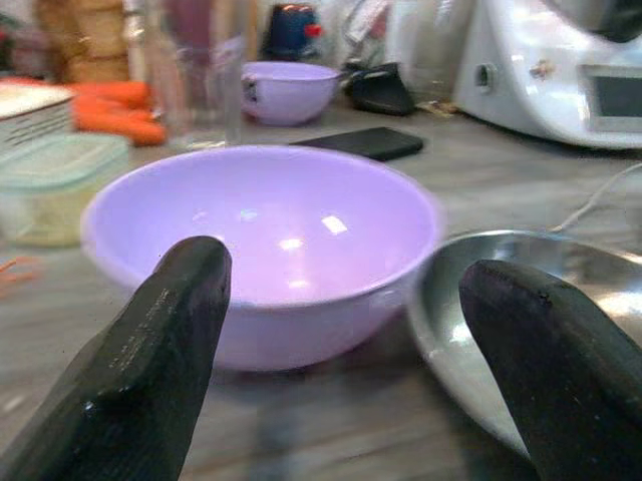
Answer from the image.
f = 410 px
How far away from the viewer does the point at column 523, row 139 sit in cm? 53.4 centimetres
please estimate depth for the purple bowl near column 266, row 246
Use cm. 21.8 centimetres
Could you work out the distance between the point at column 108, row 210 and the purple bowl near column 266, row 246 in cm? 7.9 centimetres
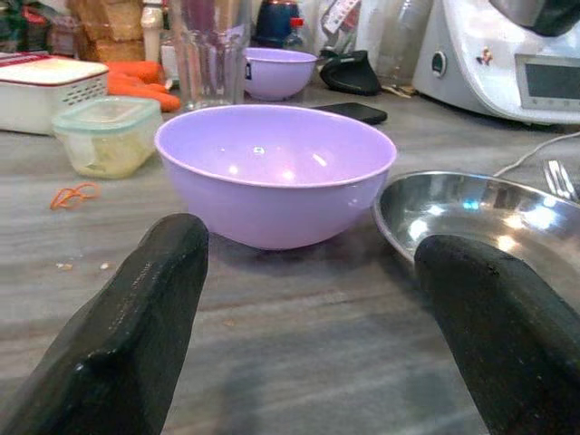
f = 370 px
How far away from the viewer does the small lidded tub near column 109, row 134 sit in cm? 27.1 centimetres
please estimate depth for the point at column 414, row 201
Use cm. 25.6 centimetres
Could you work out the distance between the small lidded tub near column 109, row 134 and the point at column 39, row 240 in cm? 9.4 centimetres
